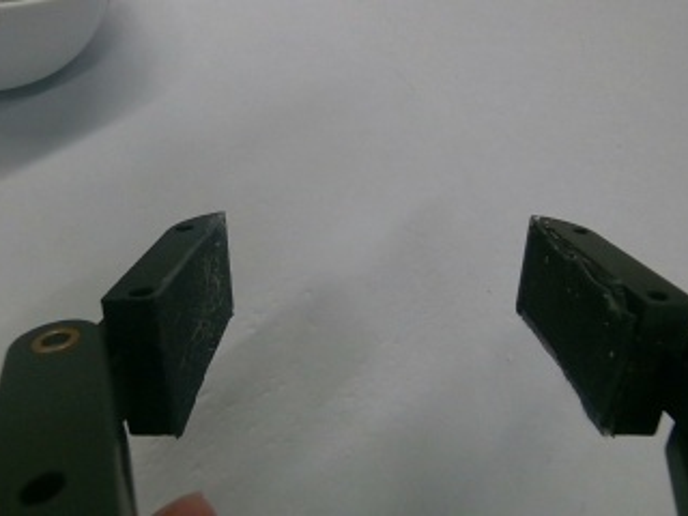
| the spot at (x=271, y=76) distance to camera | 176mm |
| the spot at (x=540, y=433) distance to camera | 130mm |
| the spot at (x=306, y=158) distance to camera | 162mm |
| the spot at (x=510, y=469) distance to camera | 126mm |
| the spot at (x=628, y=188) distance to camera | 169mm |
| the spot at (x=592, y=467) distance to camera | 128mm |
